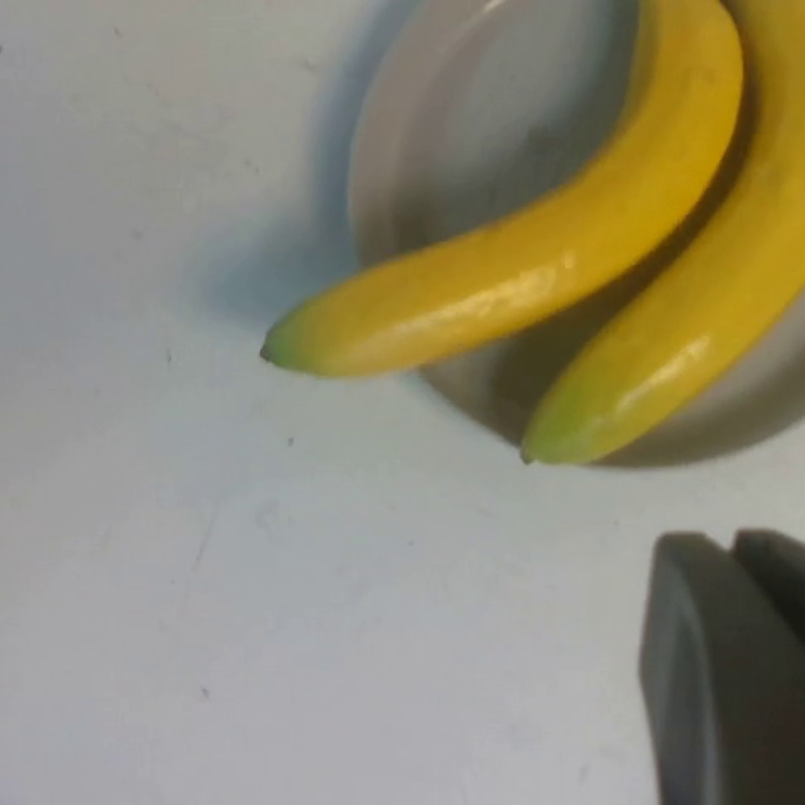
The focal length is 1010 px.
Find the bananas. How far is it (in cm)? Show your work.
Location: (564, 252)
Endpoints: (365, 374), (739, 45)
Apparent size = √((739 − 365)² + (374 − 45)²) = 498 px
True size ≈ 14.8 cm
Distance = focal length × true size ÷ apparent size = 1010 × 14.8 ÷ 498 = 30.0 cm
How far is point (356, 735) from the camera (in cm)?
35.9
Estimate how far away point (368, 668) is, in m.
0.359
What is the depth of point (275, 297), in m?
0.367
